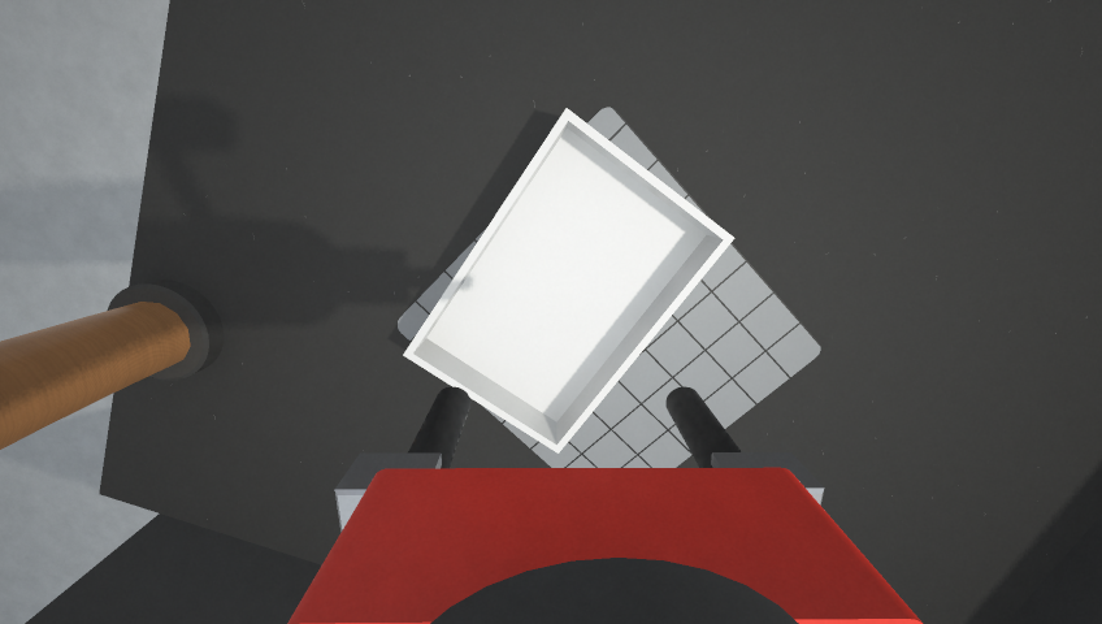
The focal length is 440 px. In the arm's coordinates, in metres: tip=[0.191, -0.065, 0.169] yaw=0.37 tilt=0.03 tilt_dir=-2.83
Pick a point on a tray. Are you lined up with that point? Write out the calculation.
Tray: pixel (567, 285)
Where the gripper would land: (562, 286)
Error right in the picture ≈ 0.004 m
Error up in the picture ≈ 0.000 m
Picture right, in the arm's axes = (cos(yaw), sin(yaw)) = (cos(0.37), sin(0.37)) = (0.932, 0.362)
Picture up, in the arm's axes = (-sin(yaw), cos(yaw)) = (-0.362, 0.932)
Move = error right · picture right + error up · picture up = 0.004 · (0.932, 0.362) + 0.000 · (-0.362, 0.932) = (0.004, 0.001) m
Target = tip + move = (0.191, -0.065) + (0.004, 0.001) = (0.195, -0.064) m
Distance to move = √(0.004² + 0.001²) = 0.004 m
Lined up (within 0.02 m)? 0.004 < 0.02, so yes
